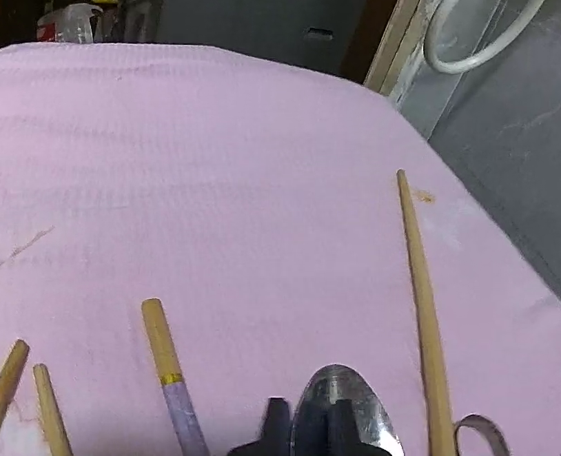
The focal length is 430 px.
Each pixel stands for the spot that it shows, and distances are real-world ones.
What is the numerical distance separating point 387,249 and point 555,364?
102 millimetres

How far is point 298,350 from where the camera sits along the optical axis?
0.14m

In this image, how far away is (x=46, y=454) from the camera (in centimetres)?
9.1

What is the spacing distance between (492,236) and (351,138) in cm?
10.7

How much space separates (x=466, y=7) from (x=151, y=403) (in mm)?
727

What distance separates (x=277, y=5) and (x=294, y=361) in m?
0.93

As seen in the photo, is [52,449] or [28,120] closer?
[52,449]

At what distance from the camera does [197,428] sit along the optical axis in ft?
0.36

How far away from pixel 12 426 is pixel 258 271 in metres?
0.10

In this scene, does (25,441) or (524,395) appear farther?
(524,395)

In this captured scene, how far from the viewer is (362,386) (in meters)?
0.12

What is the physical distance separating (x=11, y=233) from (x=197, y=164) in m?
0.09

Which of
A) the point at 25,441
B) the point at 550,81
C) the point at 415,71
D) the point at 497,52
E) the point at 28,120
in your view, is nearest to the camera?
the point at 25,441

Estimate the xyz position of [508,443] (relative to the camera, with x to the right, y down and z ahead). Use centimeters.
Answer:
(8.7, 7.9, 12.9)

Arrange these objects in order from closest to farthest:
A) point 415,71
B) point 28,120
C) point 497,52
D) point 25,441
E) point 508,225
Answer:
point 25,441 → point 28,120 → point 497,52 → point 508,225 → point 415,71

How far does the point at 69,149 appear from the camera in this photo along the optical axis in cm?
18.1

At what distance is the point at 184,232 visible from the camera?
167mm

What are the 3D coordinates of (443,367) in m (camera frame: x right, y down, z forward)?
(0.062, 0.052, 0.147)

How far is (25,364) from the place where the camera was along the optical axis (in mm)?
109

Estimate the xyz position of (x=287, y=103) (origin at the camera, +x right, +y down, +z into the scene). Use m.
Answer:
(0.004, -0.081, 0.268)

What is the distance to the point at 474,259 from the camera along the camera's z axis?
211mm

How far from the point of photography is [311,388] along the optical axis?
0.12 meters

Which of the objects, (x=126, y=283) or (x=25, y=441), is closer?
(x=25, y=441)
